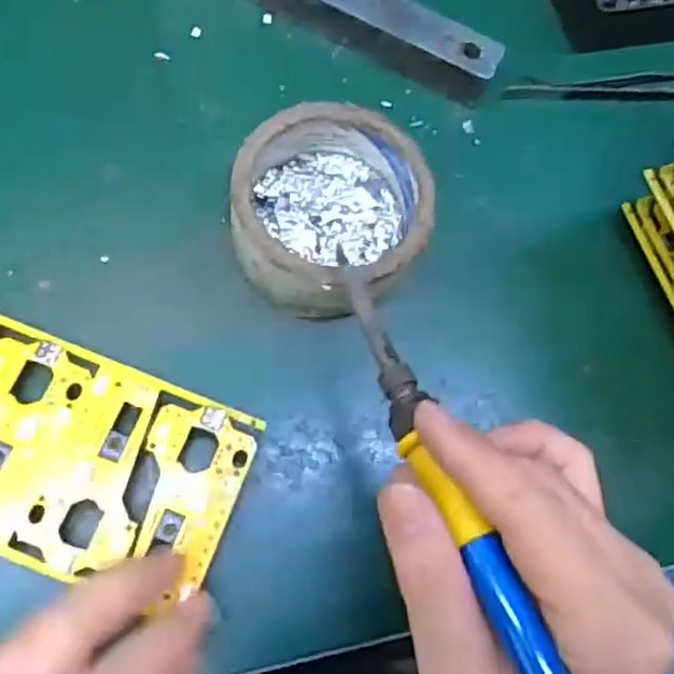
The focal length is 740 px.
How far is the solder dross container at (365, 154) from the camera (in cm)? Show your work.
Edges: (333, 101), (333, 318)
Physical size: about 9.6 cm
Size in the image = 318 - 101 = 217 px
Distance = focal length * physical size / size in the image = 740 * 9.6 / 217 = 32.7 cm
